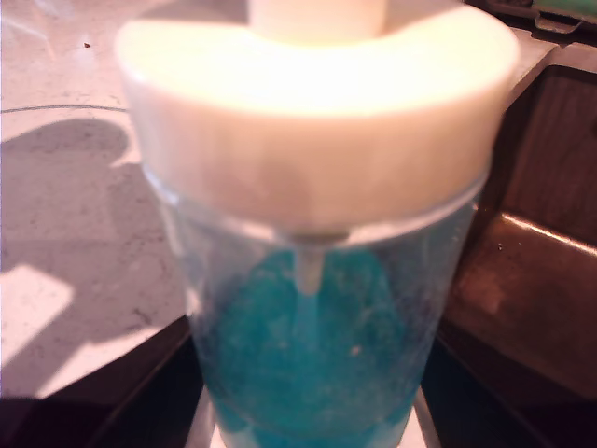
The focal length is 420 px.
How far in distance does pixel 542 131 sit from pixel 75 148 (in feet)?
1.507

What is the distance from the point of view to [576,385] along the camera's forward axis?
391 millimetres

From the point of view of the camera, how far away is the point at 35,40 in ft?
1.360

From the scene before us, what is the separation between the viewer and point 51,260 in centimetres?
18.9

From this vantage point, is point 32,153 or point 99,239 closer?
point 99,239

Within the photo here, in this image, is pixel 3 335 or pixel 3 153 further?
pixel 3 153

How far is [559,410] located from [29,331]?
17.1cm

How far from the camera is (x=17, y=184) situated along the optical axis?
0.232 m

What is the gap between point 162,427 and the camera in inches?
3.72

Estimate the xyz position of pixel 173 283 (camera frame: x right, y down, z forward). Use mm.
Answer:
(-55, 25, 180)

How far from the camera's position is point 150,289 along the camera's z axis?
0.177 metres

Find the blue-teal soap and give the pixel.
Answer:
[308, 374]

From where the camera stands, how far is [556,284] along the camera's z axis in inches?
18.82

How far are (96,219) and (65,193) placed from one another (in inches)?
1.29

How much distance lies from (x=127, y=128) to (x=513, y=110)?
13.51 inches

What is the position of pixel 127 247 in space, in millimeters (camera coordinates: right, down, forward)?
(-81, 11, 196)

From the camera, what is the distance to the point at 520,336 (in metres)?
0.438
